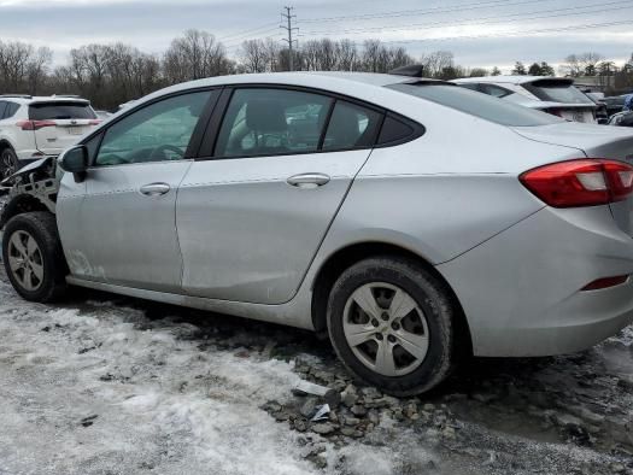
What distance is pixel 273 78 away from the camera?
12.0 ft

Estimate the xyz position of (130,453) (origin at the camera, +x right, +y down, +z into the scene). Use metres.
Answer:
(-0.80, 0.94, 2.81)

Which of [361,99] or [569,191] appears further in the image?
[361,99]

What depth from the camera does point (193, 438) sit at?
291 cm

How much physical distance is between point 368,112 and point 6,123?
1171 centimetres

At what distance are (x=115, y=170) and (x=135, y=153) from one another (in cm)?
18

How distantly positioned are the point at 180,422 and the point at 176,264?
3.56 feet

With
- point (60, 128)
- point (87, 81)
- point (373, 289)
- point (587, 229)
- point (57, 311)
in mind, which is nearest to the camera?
point (587, 229)

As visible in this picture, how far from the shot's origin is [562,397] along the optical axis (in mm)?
3207

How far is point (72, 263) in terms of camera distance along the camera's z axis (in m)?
4.55

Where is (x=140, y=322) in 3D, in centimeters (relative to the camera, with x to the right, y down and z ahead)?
(-118, 57, 436)

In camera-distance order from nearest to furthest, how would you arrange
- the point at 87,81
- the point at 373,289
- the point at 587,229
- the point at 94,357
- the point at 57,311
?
the point at 587,229
the point at 373,289
the point at 94,357
the point at 57,311
the point at 87,81

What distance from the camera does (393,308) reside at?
3050 mm

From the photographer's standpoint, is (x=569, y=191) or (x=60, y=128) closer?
(x=569, y=191)

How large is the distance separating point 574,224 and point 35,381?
2865mm

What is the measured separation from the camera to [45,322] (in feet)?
14.6

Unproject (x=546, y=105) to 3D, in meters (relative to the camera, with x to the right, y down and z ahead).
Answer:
(3.30, -1.89, 9.15)

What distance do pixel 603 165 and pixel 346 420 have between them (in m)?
1.61

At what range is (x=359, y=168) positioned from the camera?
3.08 meters

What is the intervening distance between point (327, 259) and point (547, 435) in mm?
1294

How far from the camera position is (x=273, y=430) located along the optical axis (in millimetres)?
2953

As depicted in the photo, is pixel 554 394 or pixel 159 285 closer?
pixel 554 394

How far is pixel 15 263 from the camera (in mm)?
4918
